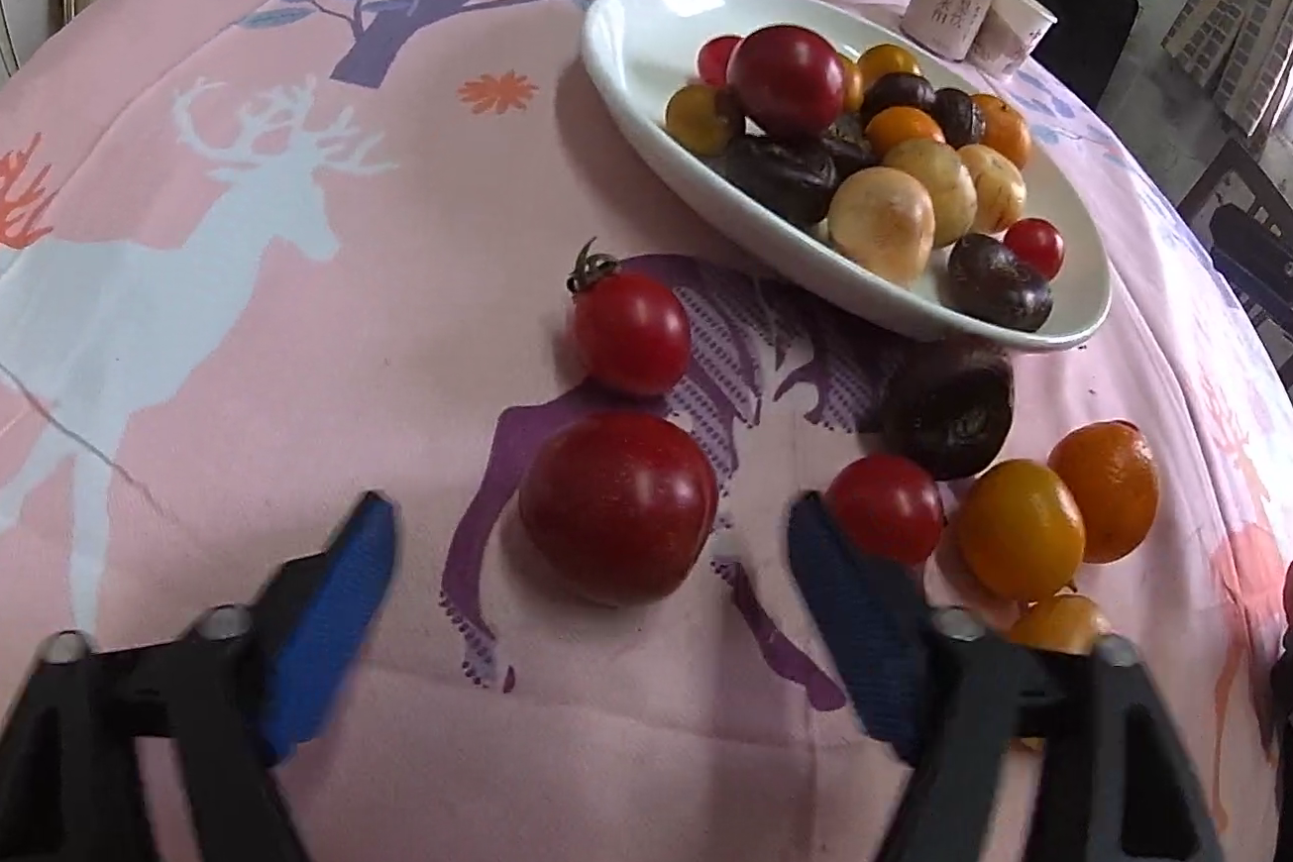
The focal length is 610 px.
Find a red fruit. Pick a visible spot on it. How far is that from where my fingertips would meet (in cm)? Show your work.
Where the fingertips would meet: at (588, 504), depth ≈ 13.1 cm
Red fruit: at (617, 503), depth ≈ 10.3 cm
Forward = object depth - fingertip depth = 10.3 - 13.1 = -2.8 cm
Right of the fingertips ≈ 0.5 cm
Down from the fingertips ≈ -0.7 cm
Distance = √(forward² + right² + down²) = √((-2.8)² + 0.5² + (-0.7)²) = 2.9 cm
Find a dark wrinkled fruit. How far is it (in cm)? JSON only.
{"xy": [997, 288], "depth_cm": 17.2}
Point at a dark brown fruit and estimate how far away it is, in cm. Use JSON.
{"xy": [953, 110], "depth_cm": 23.2}
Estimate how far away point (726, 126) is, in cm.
19.7
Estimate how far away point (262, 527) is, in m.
0.115
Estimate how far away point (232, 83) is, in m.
0.210
